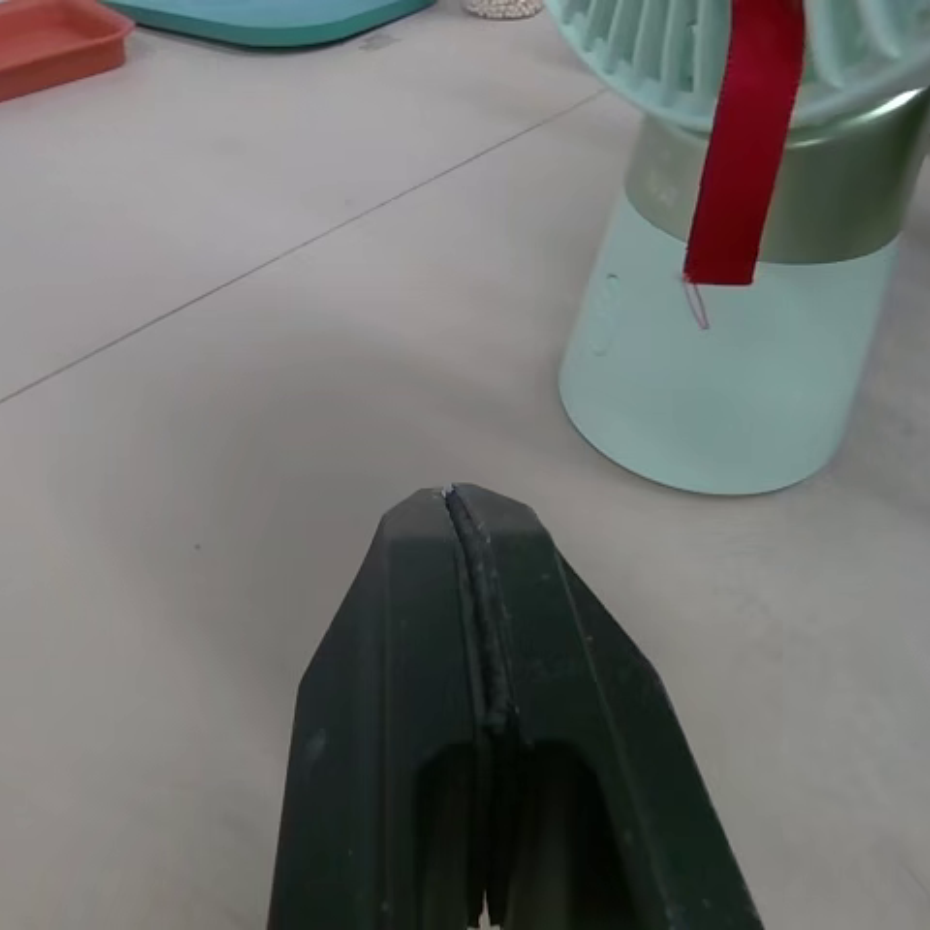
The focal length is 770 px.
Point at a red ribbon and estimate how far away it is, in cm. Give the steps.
Position in the image: (739, 136)
Opposite edges: (711, 135), (782, 149)
Size in pixels = √((782 - 711)² + (149 - 135)²) = 72 px
True size ≈ 1.1 cm
Distance from the camera = focal length · true size / size in pixels = 770 · 1.1 / 72 = 11.8 cm
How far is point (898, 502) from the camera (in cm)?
19.1
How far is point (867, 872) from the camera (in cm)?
13.0
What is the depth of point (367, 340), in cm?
24.3
